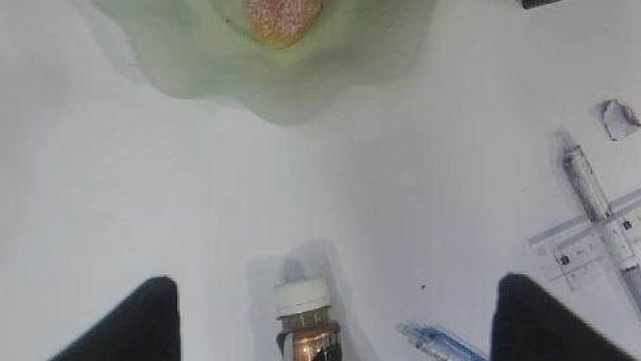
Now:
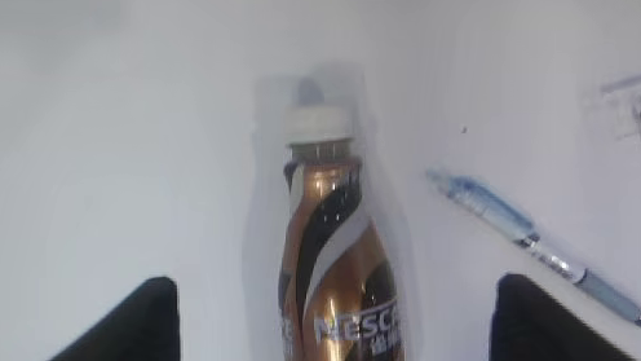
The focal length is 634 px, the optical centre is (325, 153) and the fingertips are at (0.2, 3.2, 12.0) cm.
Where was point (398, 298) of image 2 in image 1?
out of view
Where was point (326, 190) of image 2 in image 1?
[312, 353]
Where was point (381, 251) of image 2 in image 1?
out of view
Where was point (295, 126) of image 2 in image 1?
[282, 300]
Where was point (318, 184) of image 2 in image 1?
[305, 349]
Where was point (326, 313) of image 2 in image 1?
out of view
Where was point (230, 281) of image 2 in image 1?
out of view
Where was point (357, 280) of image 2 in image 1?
out of view
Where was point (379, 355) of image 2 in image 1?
out of view
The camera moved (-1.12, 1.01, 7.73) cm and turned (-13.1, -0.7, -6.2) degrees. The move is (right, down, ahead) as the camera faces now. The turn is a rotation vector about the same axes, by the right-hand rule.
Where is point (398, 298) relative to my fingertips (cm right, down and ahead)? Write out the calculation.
In image 1: out of view, so can't triangulate
Depth ~ 34.1 cm
Right of the camera = (x - centre x) * depth / focal length = (398 - 325) * 34.1 / 634 = 3.9 cm
Down from the camera = (y - centre y) * depth / focal length = (298 - 153) * 34.1 / 634 = 7.8 cm
Offset = (right, down, depth) - fingertips = (3.9, 7.8, 34.1) - (0.2, 3.2, 12.0) = (3.7, 4.6, 22.1) cm
Between the fingers? no
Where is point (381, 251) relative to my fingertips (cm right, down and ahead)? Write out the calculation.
In image 1: out of view, so can't triangulate
Depth ~ 29.9 cm
Right of the camera = (x - centre x) * depth / focal length = (381 - 325) * 29.9 / 634 = 2.6 cm
Down from the camera = (y - centre y) * depth / focal length = (251 - 153) * 29.9 / 634 = 4.6 cm
Offset = (right, down, depth) - fingertips = (2.6, 4.6, 29.9) - (0.2, 3.2, 12.0) = (2.4, 1.4, 17.9) cm
Between the fingers? no
